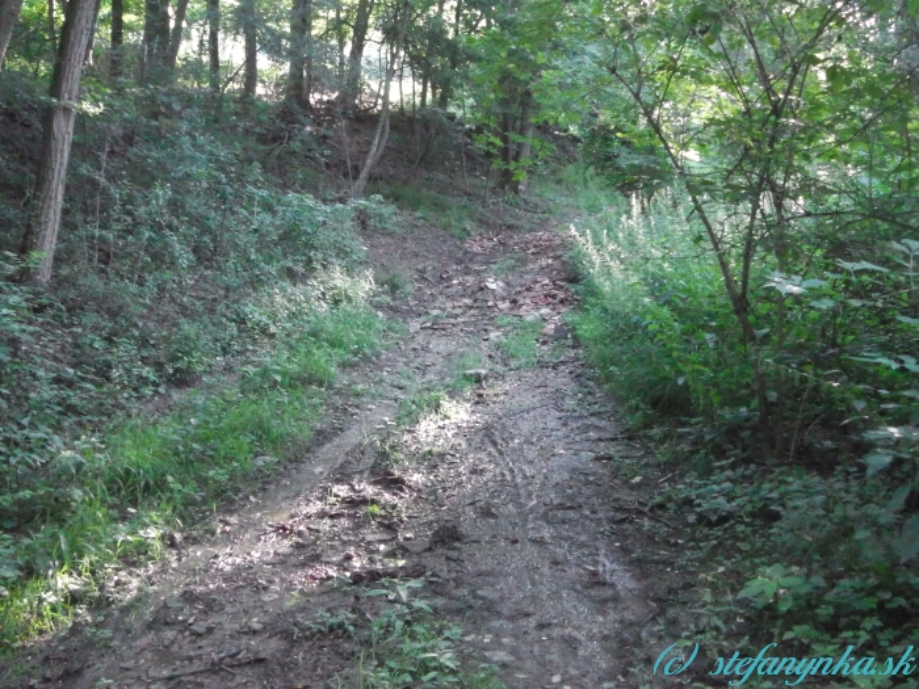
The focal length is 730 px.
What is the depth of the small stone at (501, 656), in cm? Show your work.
Opposite edges: (484, 654), (515, 660)
Physical span ≈ 16.2 cm
Apparent span = √((515 − 484)² + (660 − 654)²) = 32 px
Distance = focal length × physical span / apparent span = 730 × 16.2 / 32 = 369.6 cm
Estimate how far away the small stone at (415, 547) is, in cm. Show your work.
Opposite edges: (401, 547), (431, 544)
Physical span ≈ 20.7 cm
Apparent span = √((431 − 401)² + (547 − 544)²) = 30 px
Distance = focal length × physical span / apparent span = 730 × 20.7 / 30 = 503.7 cm
